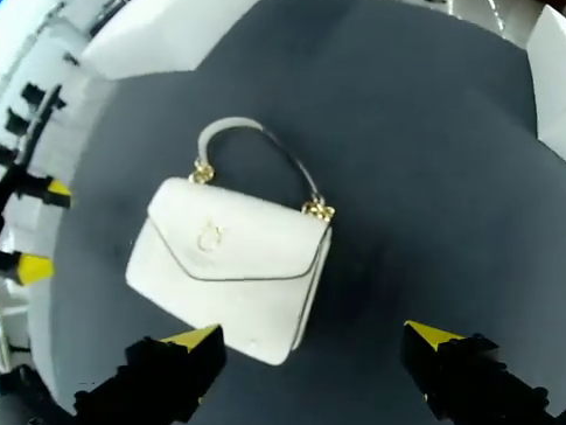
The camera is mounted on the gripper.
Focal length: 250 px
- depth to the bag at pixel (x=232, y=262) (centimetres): 20.7
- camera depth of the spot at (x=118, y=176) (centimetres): 37.4
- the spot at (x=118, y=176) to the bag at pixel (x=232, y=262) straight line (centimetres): 32.5
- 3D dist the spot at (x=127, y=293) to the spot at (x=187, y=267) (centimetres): 18.6
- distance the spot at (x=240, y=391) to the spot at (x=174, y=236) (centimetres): 19.3
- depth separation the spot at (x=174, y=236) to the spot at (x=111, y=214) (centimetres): 12.7
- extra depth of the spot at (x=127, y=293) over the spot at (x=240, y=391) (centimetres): 7.7
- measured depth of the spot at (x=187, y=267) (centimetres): 21.9
